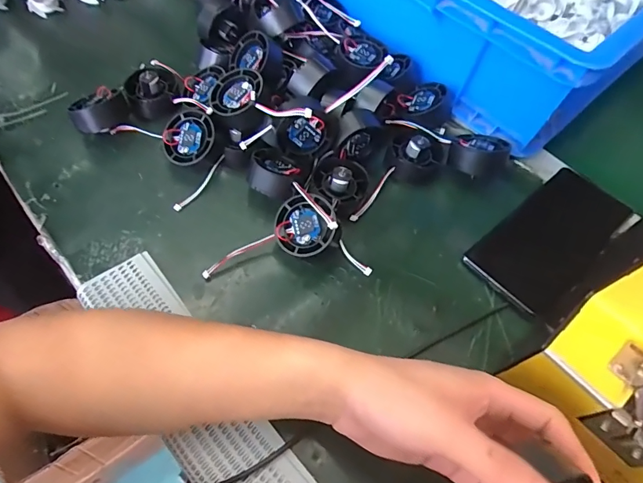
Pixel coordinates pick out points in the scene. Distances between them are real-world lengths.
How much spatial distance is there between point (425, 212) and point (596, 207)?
154 millimetres

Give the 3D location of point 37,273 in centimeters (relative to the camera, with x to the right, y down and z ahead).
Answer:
(-44.8, 5.0, 65.1)

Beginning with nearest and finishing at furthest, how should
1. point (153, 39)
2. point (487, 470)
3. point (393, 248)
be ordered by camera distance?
point (487, 470) → point (393, 248) → point (153, 39)

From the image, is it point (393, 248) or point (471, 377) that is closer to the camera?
point (471, 377)

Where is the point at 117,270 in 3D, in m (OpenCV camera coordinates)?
(-0.169, 0.024, 0.345)

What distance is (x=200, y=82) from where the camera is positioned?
1.417 feet

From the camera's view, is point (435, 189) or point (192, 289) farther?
point (435, 189)

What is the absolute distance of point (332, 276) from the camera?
0.37m

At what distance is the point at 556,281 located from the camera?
1.256 ft

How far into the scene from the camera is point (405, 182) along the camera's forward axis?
43.4cm

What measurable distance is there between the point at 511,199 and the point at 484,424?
9.88 inches

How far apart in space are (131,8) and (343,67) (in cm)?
34.0

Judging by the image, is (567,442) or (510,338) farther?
(510,338)

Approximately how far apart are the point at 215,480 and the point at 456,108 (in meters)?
0.41

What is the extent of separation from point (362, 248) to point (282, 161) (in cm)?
10.8

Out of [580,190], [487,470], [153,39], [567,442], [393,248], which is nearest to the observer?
[487,470]

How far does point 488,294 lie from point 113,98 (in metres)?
0.40

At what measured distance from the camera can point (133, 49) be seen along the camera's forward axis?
0.60 meters

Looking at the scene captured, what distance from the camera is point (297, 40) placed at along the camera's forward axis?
46.8cm

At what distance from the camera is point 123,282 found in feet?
1.12

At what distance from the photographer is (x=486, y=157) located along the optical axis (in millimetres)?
415

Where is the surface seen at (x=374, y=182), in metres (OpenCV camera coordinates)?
(0.049, -0.056, 0.416)

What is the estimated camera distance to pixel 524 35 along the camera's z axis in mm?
387
